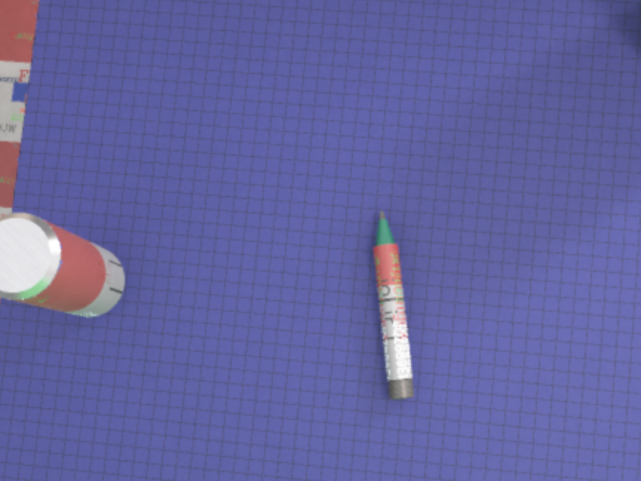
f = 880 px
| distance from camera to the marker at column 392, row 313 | 0.619 m. |
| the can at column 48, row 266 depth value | 0.526 m. |
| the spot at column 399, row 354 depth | 0.614 m. |
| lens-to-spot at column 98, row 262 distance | 0.600 m. |
